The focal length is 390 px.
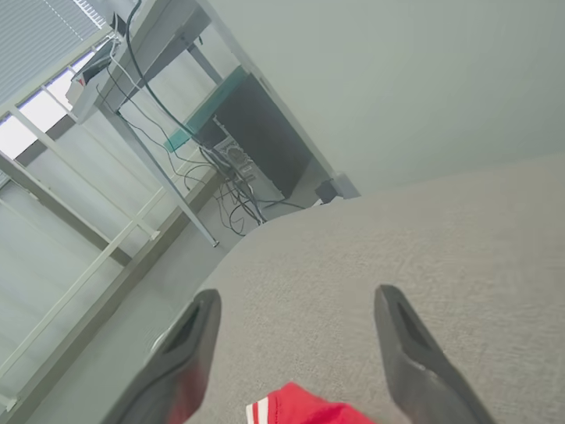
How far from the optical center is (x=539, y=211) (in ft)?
0.97

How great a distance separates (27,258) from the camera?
1665 mm

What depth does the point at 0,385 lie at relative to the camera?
161.0cm

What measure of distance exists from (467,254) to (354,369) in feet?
0.42

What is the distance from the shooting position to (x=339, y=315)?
35.1 centimetres

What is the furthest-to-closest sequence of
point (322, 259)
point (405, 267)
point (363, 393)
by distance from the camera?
1. point (322, 259)
2. point (405, 267)
3. point (363, 393)

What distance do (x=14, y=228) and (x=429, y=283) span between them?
1.83m

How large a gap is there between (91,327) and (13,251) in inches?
18.14

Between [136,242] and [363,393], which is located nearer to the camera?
[363,393]

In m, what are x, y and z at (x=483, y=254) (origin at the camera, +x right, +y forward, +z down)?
(0.159, 0.298, 0.033)

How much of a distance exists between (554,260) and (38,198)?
6.112ft

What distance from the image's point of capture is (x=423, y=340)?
0.08 metres

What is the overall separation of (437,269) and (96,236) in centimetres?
173.8

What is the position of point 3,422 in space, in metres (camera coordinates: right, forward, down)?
(-1.162, 1.550, 0.877)

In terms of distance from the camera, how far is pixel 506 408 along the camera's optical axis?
0.20 m

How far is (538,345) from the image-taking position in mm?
212

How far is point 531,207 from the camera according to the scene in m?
0.31

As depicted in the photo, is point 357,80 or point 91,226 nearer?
point 357,80

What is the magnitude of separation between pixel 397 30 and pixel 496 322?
43.5 cm

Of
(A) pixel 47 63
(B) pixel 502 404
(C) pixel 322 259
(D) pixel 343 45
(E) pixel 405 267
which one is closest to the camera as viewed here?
(B) pixel 502 404

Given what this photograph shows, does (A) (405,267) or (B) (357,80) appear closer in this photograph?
(A) (405,267)

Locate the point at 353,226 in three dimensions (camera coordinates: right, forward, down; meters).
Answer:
(0.089, 0.474, 0.019)

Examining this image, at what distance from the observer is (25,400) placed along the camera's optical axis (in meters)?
1.59
